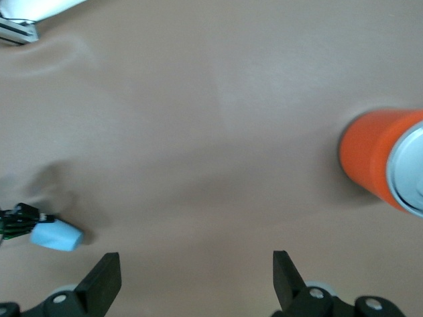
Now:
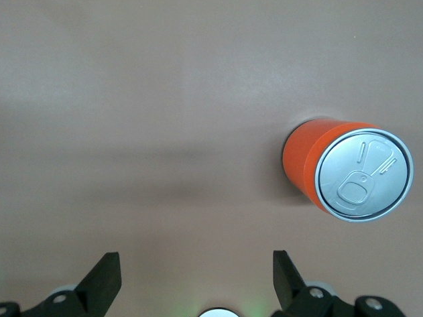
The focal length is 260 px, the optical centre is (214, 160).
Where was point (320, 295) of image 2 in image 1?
on the gripper
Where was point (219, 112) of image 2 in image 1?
[264, 128]
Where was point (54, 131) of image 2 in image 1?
[114, 180]
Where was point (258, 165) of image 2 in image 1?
[315, 172]
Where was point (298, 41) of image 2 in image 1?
[330, 37]
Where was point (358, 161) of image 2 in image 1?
out of view
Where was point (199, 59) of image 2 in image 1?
[233, 82]
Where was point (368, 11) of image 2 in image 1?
out of view
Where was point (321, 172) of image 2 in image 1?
[395, 169]
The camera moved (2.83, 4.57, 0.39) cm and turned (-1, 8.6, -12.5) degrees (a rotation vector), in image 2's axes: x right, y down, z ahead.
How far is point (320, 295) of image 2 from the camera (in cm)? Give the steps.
Match in image 1: it moves with the camera, so can't triangulate
Depth ≈ 10.3 cm
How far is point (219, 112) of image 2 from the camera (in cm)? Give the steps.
Match in image 1: (264, 128)
Lens distortion: small
Without the rotation = (264, 128) rotated by (1, -8.6, 12.5) degrees = (231, 131)
Disparity in y = 131 - 112 = 19 px
Pixels from centre = 131 - 160 = -29 px
Depth = (focal length × move down - pixels from centre × move ahead) / disparity = (260 × 4.57 - (-29) × 0.39) / 19 = (1188.2 - (-11.31)) / 19 = 1199.51 / 19 = 63.1 cm
